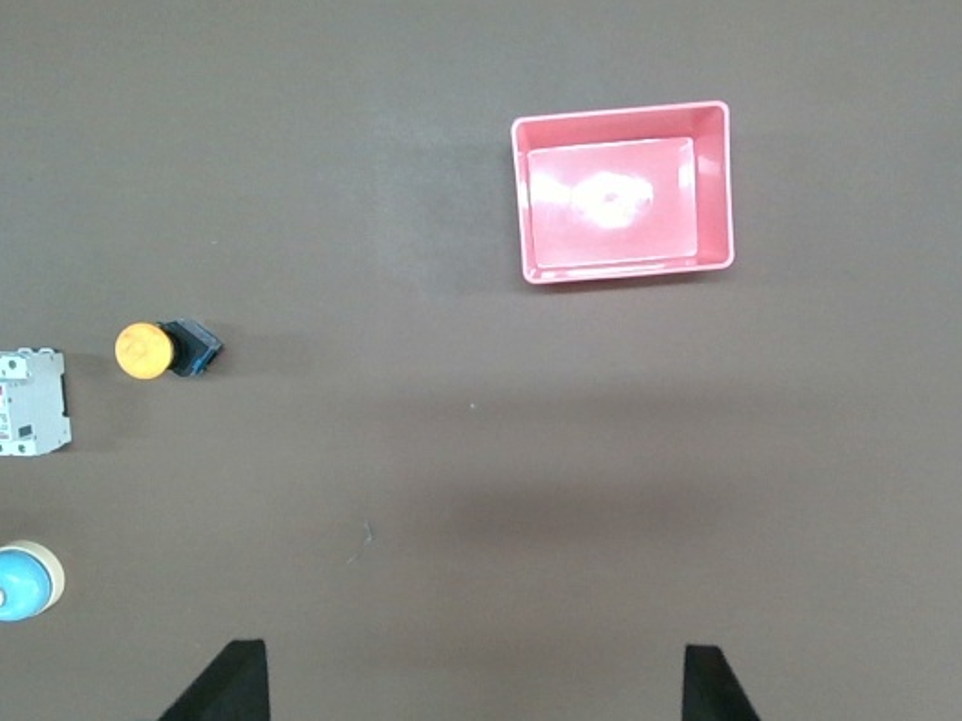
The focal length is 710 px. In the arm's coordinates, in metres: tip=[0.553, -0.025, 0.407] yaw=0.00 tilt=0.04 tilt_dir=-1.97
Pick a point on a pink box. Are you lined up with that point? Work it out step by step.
Pink box: at (624, 193)
Where the gripper would land: (518, 402)
Error right in the image: about 0.084 m
Error up in the image: about 0.161 m
Image right, in the arm's axes = (cos(yaw), sin(yaw)) = (cos(0.00), sin(0.00)) = (1.000, 0.000)
Image up, in the arm's axes = (-sin(yaw), cos(yaw)) = (0.000, 1.000)
Move = error right * image right + error up * image up = 0.084 * (1.000, 0.000) + 0.161 * (0.000, 1.000) = (0.084, 0.161) m
Target = tip + move = (0.553, -0.025) + (0.084, 0.161) = (0.637, 0.136) m
Length of the move = sqrt(0.084^2 + 0.161^2) = 0.182 m
Lined up (within 0.02 m)? 0.182 >= 0.02, so no
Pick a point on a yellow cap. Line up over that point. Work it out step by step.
Yellow cap: at (145, 352)
Where the gripper would land: (518, 402)
Error right in the image: about -0.254 m
Error up in the image: about 0.051 m
Image right, in the arm's axes = (cos(yaw), sin(yaw)) = (cos(0.00), sin(0.00)) = (1.000, 0.000)
Image up, in the arm's axes = (-sin(yaw), cos(yaw)) = (0.000, 1.000)
Move = error right * image right + error up * image up = -0.254 * (1.000, 0.000) + 0.051 * (0.000, 1.000) = (-0.254, 0.051) m
Target = tip + move = (0.553, -0.025) + (-0.254, 0.051) = (0.299, 0.026) m
Length of the move = sqrt((-0.254)^2 + 0.051^2) = 0.259 m
Already lined up (within 0.02 m)? 0.259 >= 0.02, so no
